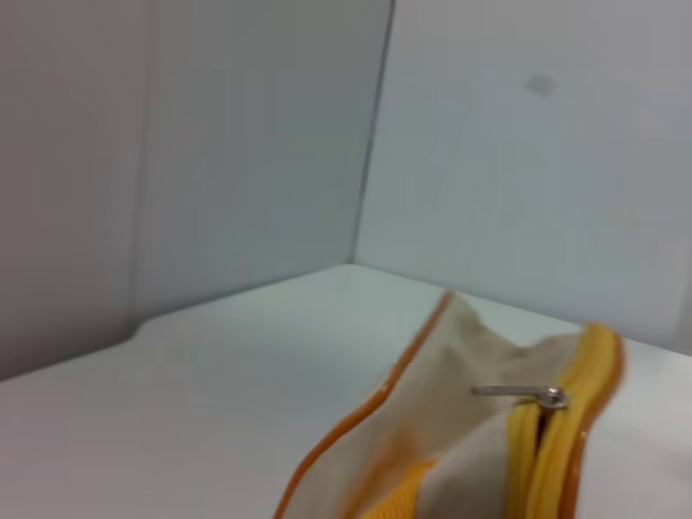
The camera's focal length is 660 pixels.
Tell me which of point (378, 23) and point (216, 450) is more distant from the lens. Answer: Point (378, 23)
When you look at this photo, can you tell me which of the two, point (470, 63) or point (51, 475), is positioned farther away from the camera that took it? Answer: Point (470, 63)
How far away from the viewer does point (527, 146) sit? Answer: About 794mm
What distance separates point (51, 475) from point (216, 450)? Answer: About 90mm
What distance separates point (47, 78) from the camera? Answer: About 432mm
